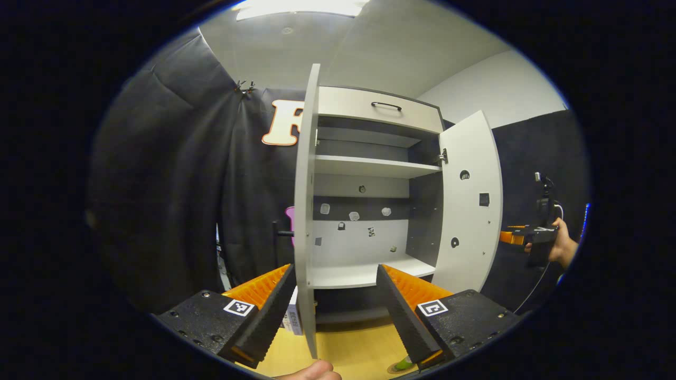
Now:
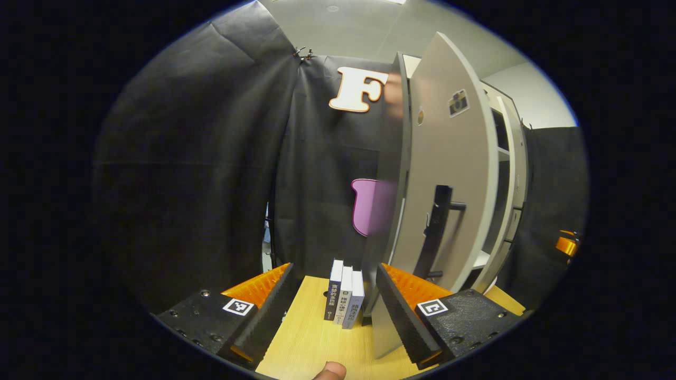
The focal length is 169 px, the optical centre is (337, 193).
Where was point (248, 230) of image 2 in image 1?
[202, 253]
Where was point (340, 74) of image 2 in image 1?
[274, 107]
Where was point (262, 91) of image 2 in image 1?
[203, 136]
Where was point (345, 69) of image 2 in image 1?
[279, 103]
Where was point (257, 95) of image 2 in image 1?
[199, 141]
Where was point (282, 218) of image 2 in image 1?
[231, 243]
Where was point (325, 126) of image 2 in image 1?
[260, 160]
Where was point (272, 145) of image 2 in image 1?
[215, 182]
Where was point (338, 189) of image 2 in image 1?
[275, 216]
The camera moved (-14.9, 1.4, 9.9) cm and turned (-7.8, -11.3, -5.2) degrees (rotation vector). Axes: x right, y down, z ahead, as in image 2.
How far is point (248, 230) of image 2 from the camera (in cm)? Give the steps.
Same point in image 1: (202, 253)
Lens distortion: too large to triangulate
Estimated depth ≈ 47.2 cm
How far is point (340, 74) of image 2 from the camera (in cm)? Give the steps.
Same point in image 1: (274, 107)
Lens distortion: too large to triangulate
Estimated depth ≈ 61.7 cm
